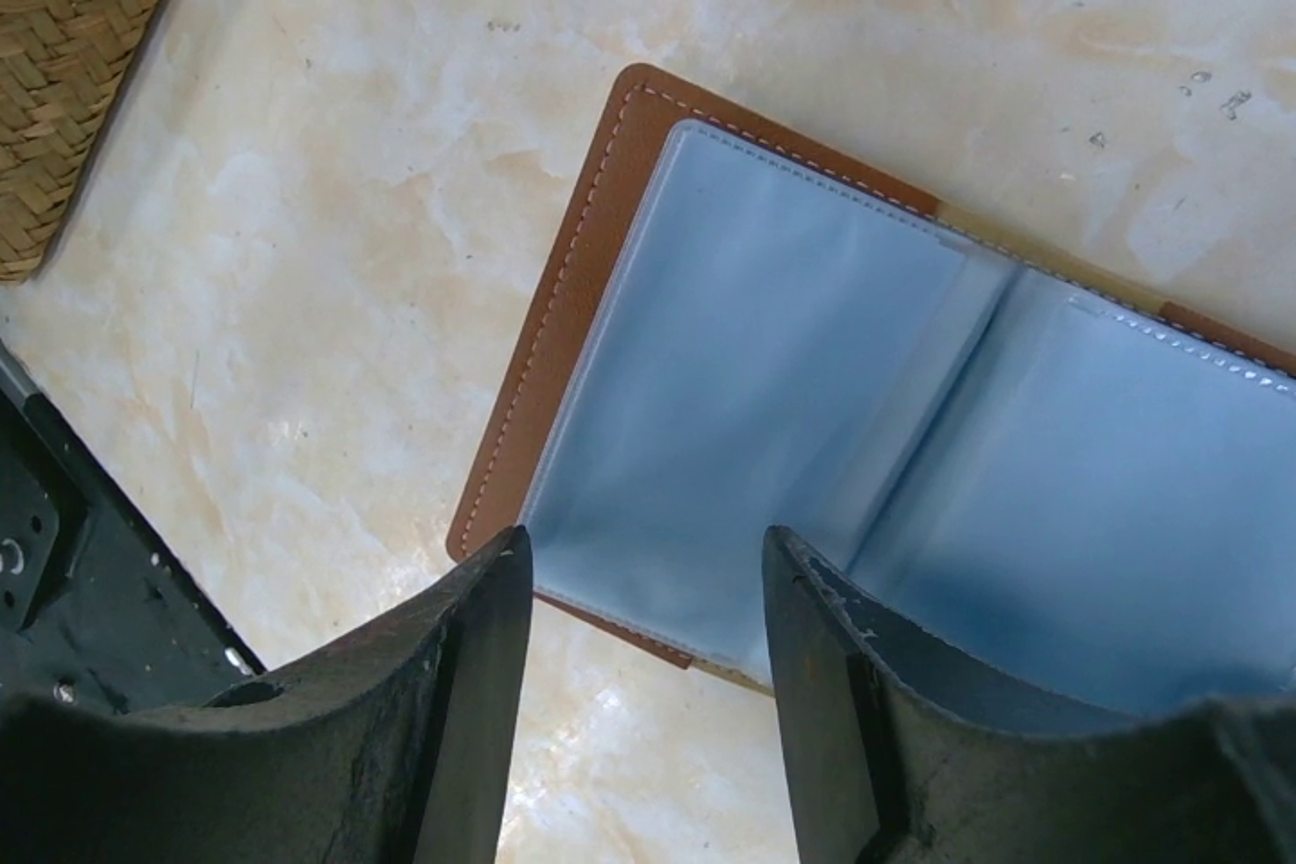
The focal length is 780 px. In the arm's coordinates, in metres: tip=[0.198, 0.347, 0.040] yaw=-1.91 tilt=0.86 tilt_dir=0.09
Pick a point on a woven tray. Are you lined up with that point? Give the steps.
Woven tray: at (13, 62)
Where the gripper would land if lowered vertically: (648, 543)
Gap right in the picture: about -0.176 m
Gap up in the picture: about 0.109 m
Picture right, in the arm's axes = (cos(yaw), sin(yaw)) = (cos(-1.91), sin(-1.91)) = (-0.333, -0.943)
Picture up, in the arm's axes = (-sin(yaw), cos(yaw)) = (0.943, -0.333)
Move = gap right * picture right + gap up * picture up = -0.176 * (-0.333, -0.943) + 0.109 * (0.943, -0.333) = (0.161, 0.130) m
Goal = tip + move = (0.198, 0.347) + (0.161, 0.130) = (0.359, 0.477) m
Distance to move = sqrt(0.161^2 + 0.130^2) = 0.207 m
Lined up (within 0.02 m)? 0.207 >= 0.02, so no
